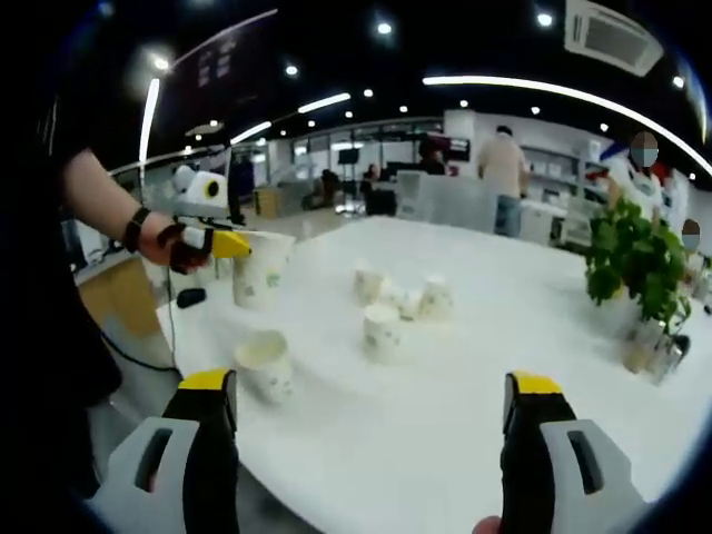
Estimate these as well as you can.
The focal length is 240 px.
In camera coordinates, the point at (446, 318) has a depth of 45 cm.
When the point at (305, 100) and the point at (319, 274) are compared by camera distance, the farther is the point at (305, 100).
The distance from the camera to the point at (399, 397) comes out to 29 cm.
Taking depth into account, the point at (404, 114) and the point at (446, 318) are 567 cm apart.
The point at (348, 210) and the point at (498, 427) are 512 cm apart.
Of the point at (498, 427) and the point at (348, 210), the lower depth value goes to the point at (498, 427).
